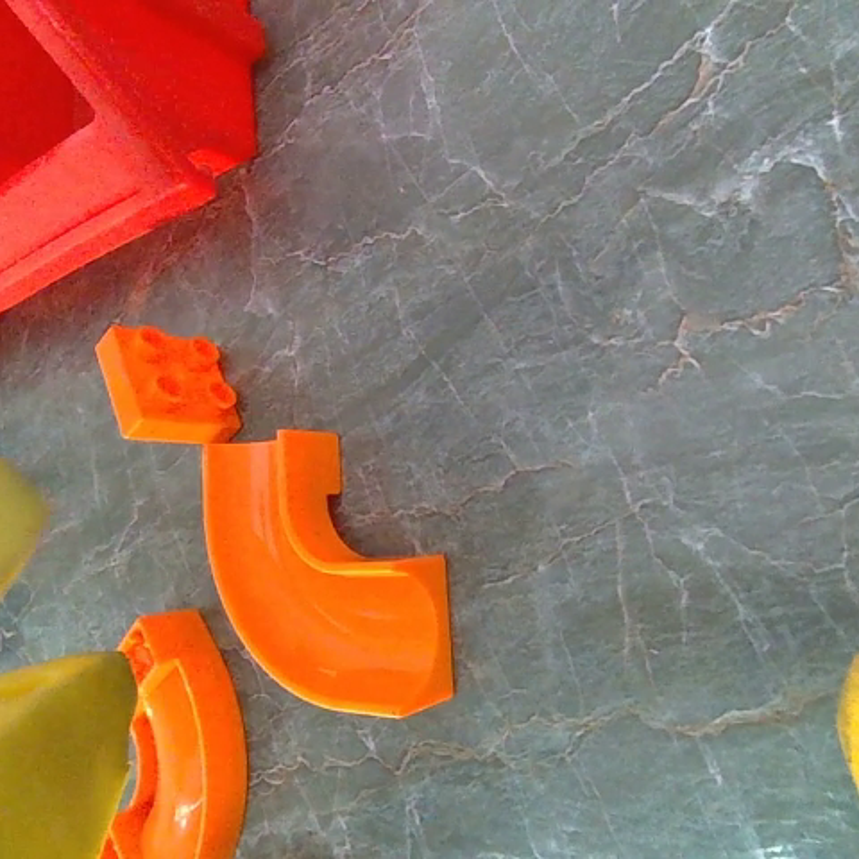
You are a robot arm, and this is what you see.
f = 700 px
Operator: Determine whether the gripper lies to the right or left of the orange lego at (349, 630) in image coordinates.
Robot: right
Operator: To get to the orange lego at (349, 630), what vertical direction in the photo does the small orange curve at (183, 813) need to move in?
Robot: up
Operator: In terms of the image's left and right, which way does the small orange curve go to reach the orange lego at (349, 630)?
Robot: right
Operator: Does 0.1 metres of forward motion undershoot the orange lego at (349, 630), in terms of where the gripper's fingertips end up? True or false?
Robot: False.
